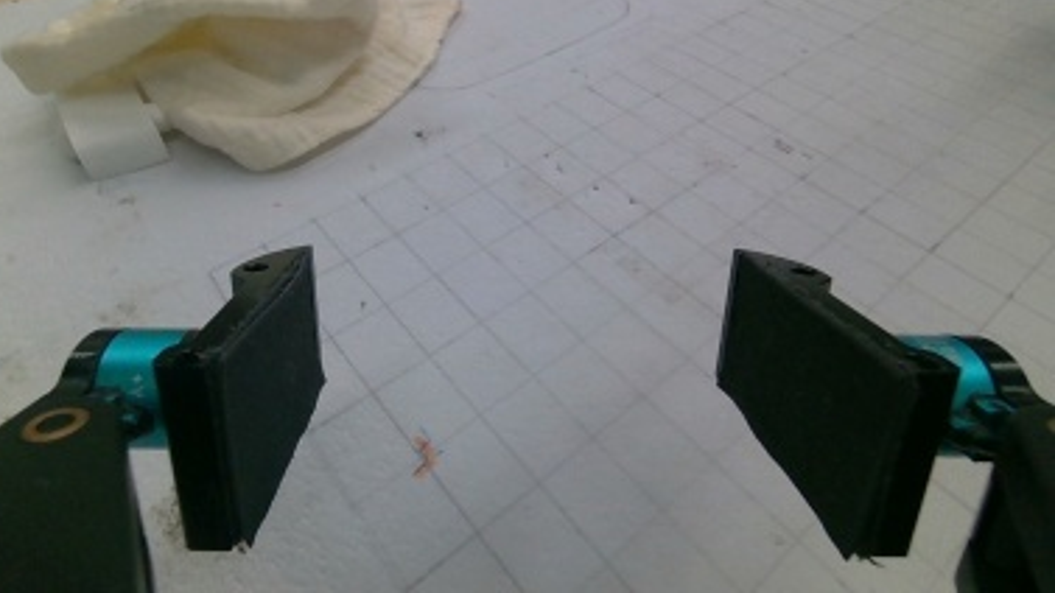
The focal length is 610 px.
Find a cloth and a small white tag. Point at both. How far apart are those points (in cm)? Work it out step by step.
Cloth: at (239, 40), depth ~ 23.7 cm
Small white tag: at (110, 135), depth ~ 23.0 cm
Difference in the image plane ~ 6.1 cm
Depth difference = 23.7 - 23.0 = 0.7 cm
Straight-line distance = sqrt(difference in the image plane**2 + depth difference**2) = sqrt(6.1**2 + 0.7**2) = 6.1 cm
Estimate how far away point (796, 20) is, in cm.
32.0
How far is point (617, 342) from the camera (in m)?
0.182
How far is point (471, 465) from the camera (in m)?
0.157
